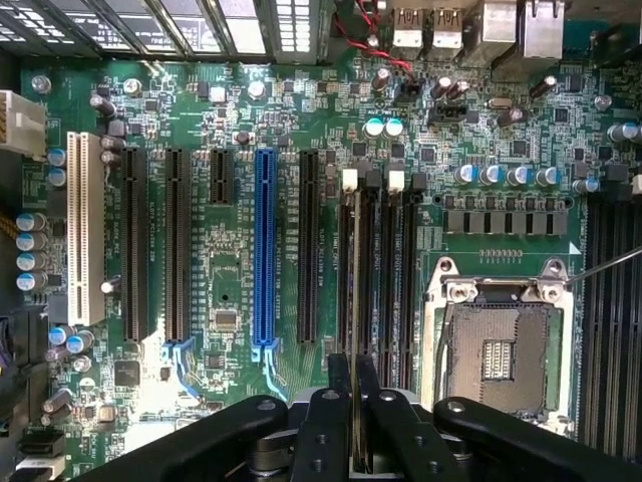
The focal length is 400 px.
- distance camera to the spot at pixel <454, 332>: 7.6 in
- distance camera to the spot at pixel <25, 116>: 6.6 in
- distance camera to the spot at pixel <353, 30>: 6.9 in
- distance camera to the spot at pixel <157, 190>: 7.4 in
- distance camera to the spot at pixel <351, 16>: 6.7 in
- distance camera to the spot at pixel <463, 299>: 7.5 in
